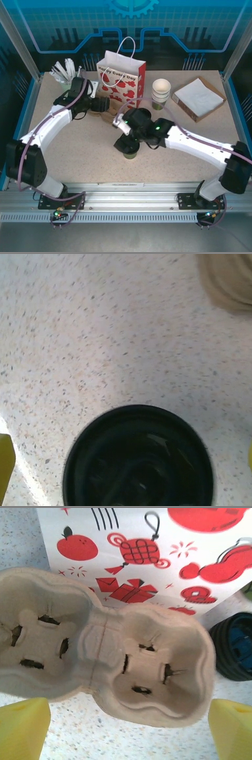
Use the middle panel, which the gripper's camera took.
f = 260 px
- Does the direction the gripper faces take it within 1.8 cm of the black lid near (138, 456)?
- no
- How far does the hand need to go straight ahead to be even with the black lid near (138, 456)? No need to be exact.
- 3 cm
